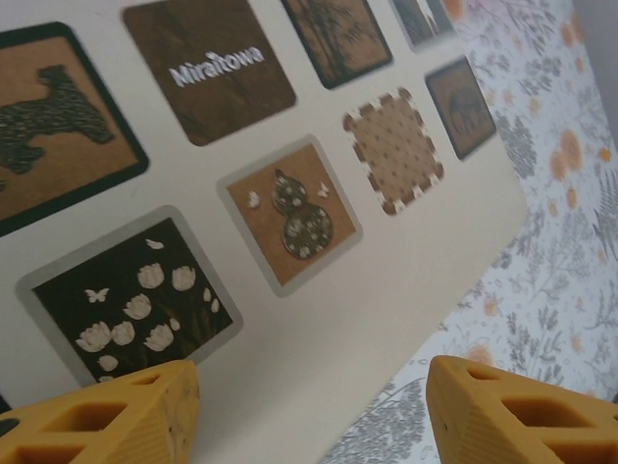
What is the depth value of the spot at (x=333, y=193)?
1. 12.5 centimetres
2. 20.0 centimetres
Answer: 1
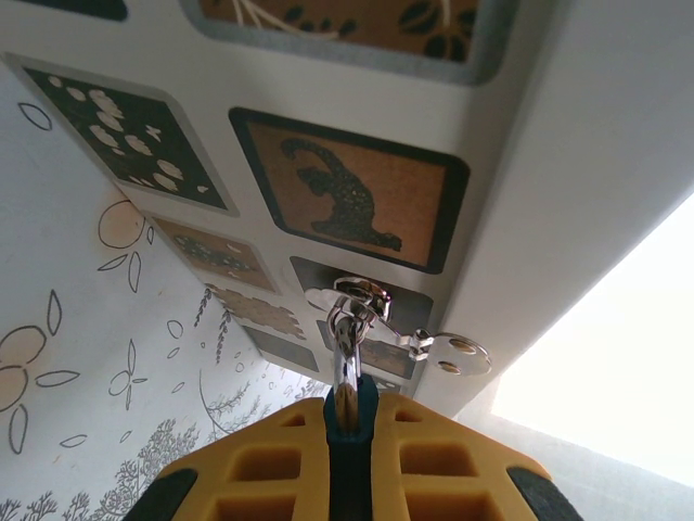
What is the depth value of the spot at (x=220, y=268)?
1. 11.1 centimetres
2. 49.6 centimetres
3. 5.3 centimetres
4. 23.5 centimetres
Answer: 1
